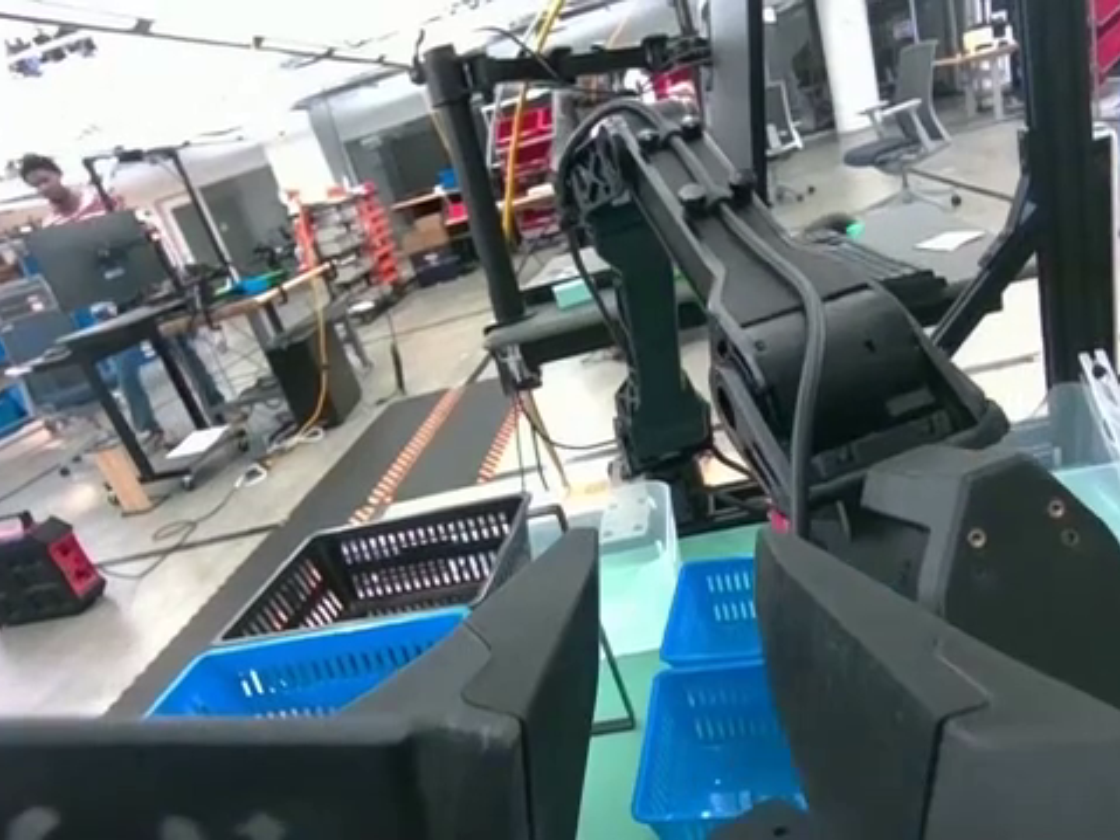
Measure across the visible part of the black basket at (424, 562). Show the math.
Real span ≈ 15.8 cm
Edges: (257, 594), (528, 542)
Span in the image = √((528 - 257)² + (594 - 542)²) = 276 px
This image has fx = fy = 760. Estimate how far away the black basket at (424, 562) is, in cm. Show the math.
Depth = focal length · real span / span in the image = 760 · 15.8 / 276 = 43.5 cm
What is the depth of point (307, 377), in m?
4.439
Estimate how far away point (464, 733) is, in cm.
4.4
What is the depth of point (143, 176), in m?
4.532
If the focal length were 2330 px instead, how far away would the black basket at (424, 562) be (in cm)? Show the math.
Depth = focal length · real span / span in the image = 2330 · 15.8 / 276 = 133.4 cm
